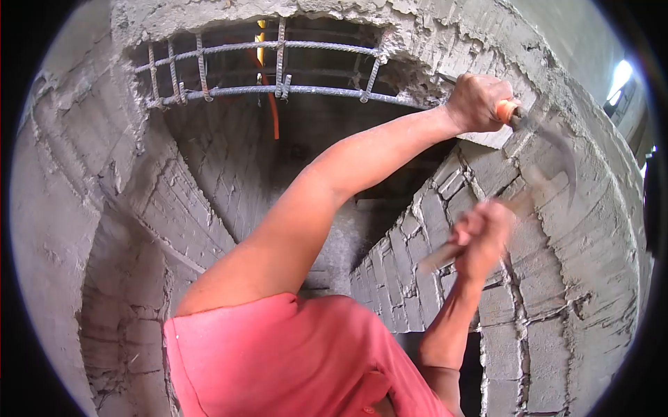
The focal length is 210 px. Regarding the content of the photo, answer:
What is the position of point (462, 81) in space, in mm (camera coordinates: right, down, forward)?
(185, -180, 232)

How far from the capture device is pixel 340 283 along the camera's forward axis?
2.621 metres

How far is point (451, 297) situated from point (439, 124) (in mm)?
278

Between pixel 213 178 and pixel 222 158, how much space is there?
0.153 metres

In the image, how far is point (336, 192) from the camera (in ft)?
0.958

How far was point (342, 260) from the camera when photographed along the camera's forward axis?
2.789m

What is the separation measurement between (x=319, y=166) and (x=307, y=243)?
115mm

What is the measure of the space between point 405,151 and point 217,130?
3.376 feet

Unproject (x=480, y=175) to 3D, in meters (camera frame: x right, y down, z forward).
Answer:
(0.533, -0.108, 0.652)

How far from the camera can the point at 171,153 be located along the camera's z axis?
0.495 m

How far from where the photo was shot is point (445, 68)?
0.326 m

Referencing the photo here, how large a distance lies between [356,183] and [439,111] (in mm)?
174

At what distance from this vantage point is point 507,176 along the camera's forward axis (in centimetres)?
51.7

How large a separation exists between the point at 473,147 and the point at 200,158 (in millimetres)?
1147

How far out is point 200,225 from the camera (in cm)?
74.3

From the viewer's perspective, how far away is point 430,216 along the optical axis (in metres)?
1.003

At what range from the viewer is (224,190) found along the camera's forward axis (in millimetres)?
1142

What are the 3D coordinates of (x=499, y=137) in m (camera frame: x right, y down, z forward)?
(0.500, -0.205, 0.485)
